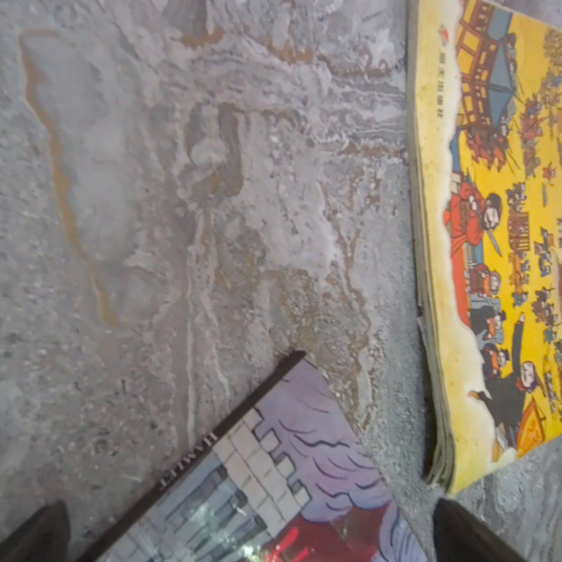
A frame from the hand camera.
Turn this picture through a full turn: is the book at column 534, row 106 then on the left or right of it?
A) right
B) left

A

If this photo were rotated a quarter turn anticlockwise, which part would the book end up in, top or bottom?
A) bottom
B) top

B

